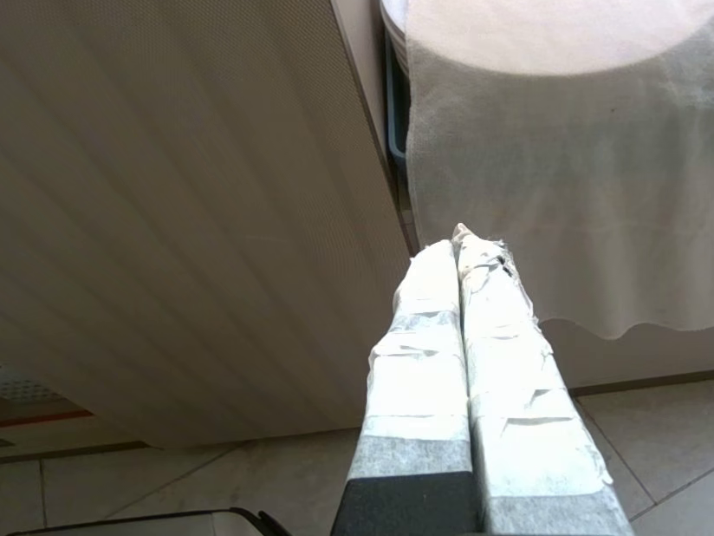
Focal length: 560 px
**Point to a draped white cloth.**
677,170

